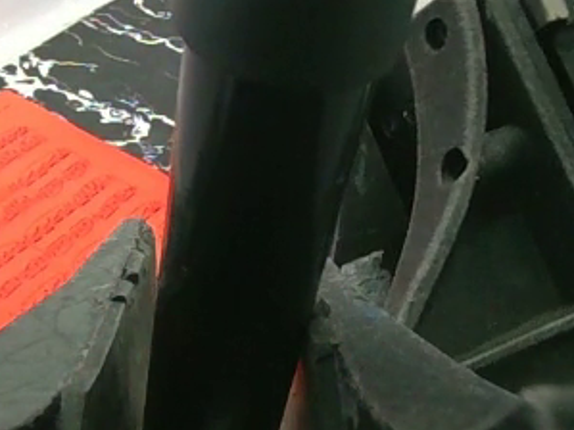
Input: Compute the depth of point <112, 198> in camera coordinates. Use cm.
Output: about 62.2 cm
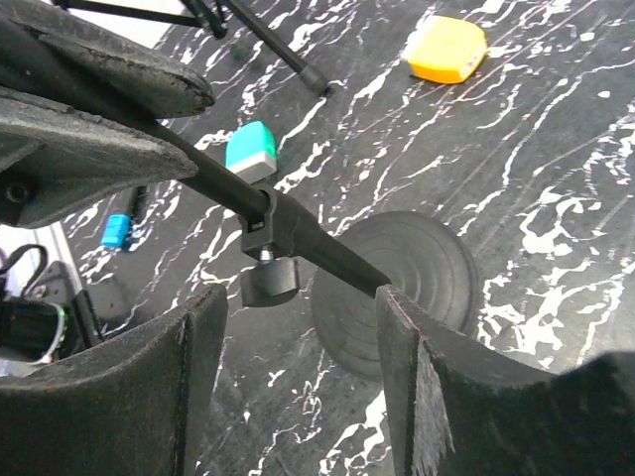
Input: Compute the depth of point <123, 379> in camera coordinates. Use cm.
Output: about 7.1 cm
